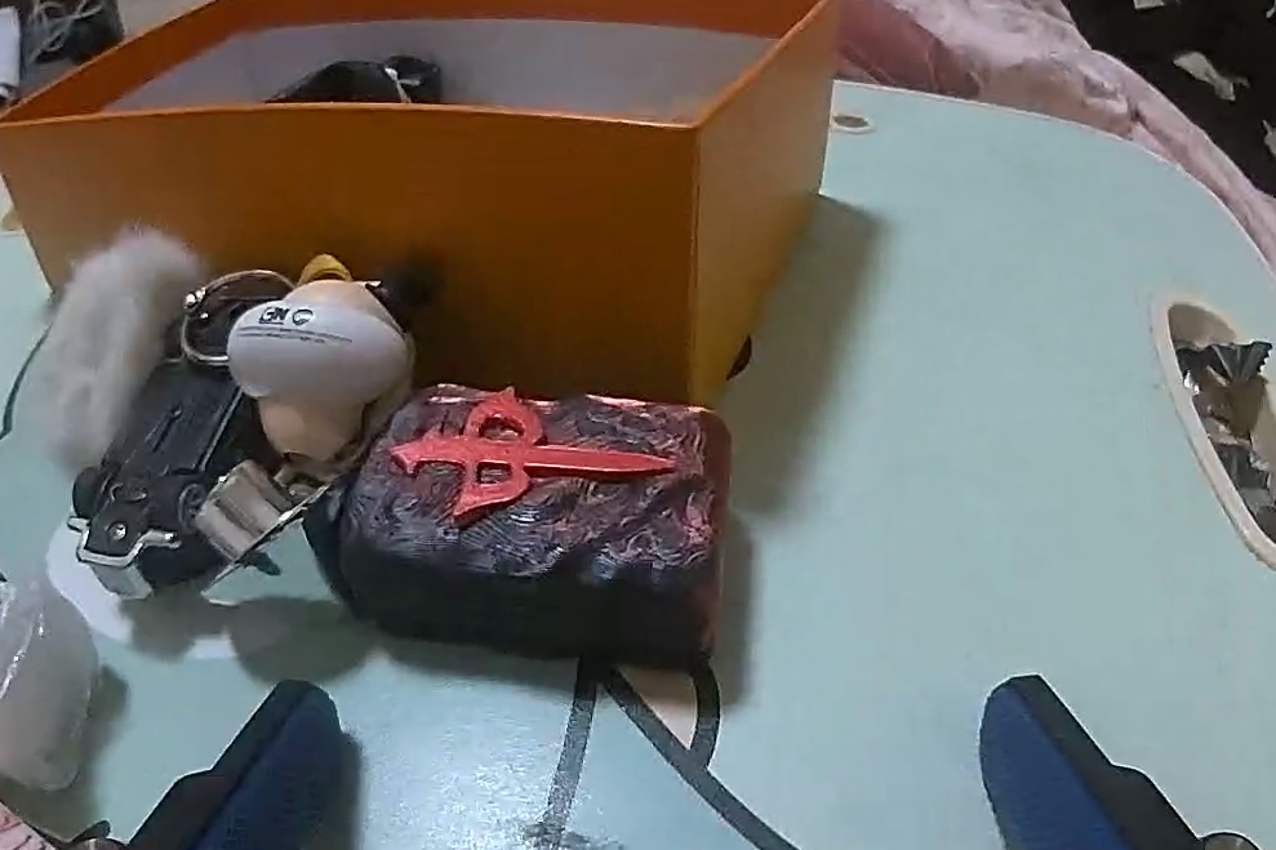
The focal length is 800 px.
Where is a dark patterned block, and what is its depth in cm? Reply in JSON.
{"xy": [490, 521], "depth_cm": 11.4}
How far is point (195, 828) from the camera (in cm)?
7.0
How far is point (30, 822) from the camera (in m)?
0.098
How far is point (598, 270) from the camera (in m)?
0.136
